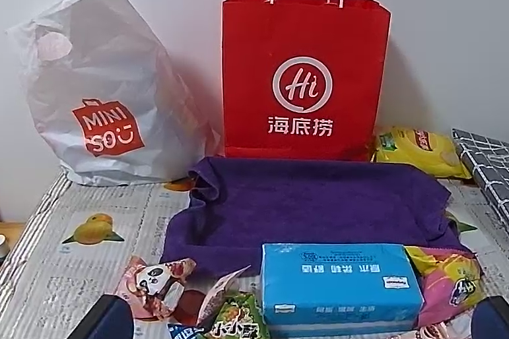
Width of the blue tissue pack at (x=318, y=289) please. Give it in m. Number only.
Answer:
0.094
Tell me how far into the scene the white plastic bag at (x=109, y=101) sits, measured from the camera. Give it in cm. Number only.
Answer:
49.9
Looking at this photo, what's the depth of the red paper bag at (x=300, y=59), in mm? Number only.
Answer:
548
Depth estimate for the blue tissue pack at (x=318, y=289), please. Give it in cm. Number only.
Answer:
37.6
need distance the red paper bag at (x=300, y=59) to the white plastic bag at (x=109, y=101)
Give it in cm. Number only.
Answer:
27.0
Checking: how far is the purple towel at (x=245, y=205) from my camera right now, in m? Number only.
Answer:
0.574
